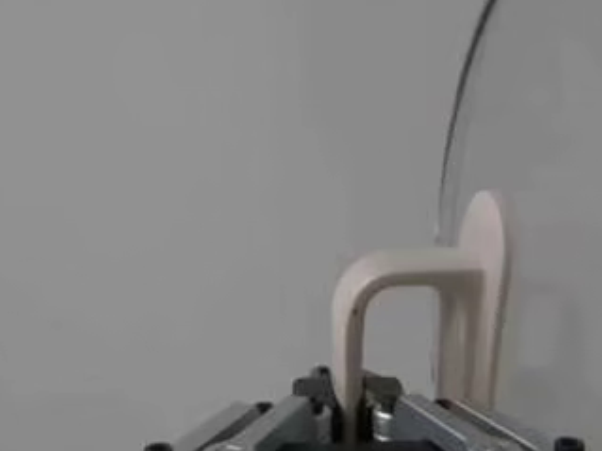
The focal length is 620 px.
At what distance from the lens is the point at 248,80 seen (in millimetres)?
564

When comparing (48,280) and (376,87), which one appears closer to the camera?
(376,87)

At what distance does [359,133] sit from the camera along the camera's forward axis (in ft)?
1.853

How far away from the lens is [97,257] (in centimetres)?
63.7

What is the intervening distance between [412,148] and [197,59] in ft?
0.690

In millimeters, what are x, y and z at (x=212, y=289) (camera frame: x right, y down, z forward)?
(-90, 65, 630)

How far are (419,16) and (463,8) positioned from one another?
0.036 m

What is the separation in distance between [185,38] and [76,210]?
0.672ft

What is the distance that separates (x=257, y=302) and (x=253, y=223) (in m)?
0.083

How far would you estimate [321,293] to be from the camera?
61.6 cm

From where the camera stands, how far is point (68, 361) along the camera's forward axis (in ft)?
2.229

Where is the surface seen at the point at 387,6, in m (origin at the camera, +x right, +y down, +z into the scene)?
(0.074, -0.186, 0.531)

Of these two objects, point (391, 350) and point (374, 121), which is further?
point (391, 350)

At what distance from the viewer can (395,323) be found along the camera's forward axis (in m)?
0.615

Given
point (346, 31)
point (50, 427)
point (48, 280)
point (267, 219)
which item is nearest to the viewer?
point (346, 31)

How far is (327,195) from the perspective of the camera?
1.921ft

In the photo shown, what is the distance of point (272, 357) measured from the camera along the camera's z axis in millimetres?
644

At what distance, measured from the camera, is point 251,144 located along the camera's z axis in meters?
0.581

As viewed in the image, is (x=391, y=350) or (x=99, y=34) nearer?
(x=99, y=34)

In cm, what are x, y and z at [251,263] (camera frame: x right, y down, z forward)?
(-4.8, 3.7, 61.6)

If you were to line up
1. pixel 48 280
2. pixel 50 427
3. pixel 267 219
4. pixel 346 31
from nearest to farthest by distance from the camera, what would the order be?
pixel 346 31, pixel 267 219, pixel 48 280, pixel 50 427

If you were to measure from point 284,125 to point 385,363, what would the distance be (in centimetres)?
26.0

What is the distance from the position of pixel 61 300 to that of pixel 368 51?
0.406m
